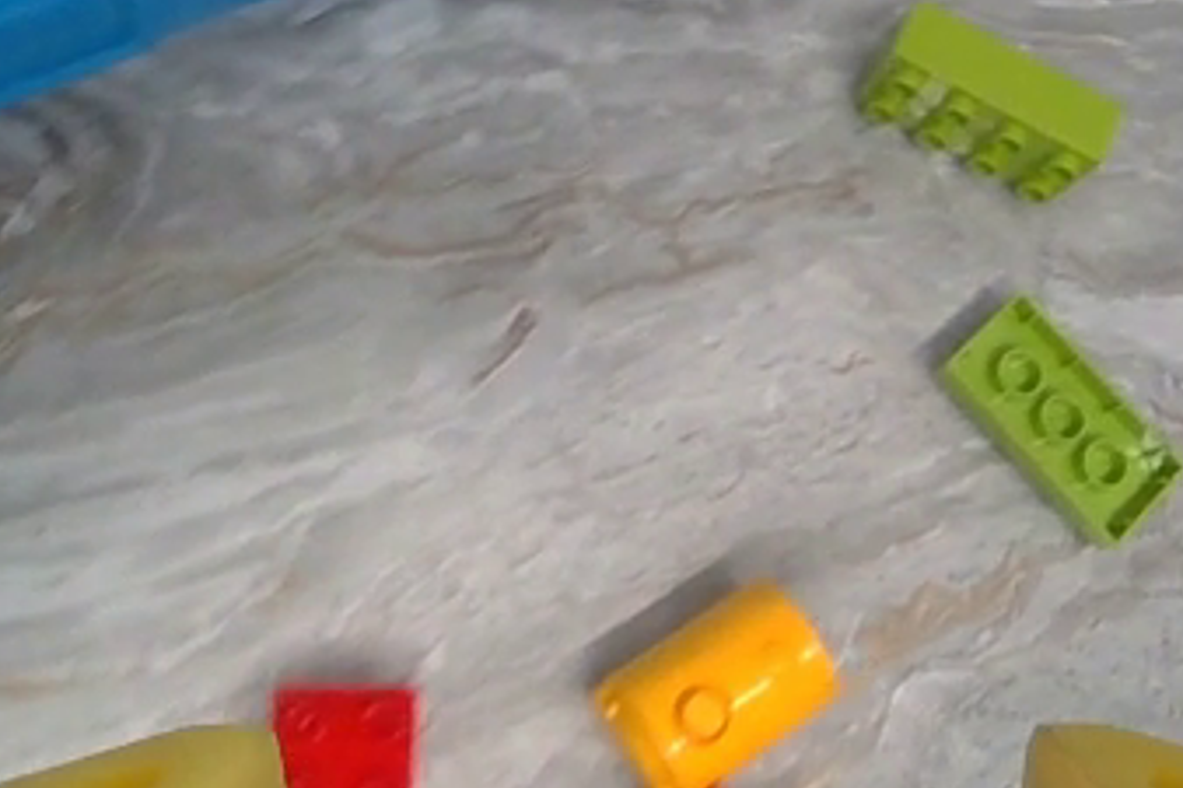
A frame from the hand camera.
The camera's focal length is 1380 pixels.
Which way should the camera turn, right or left, for the red square to still be visible after whatever is at the centre of the current view has left the frame?
Answer: left
Suppose I flip the picture like a mirror. Where does the yellow cylinder at pixel (x=715, y=691) land relative to the red square: right or left?
Answer: left
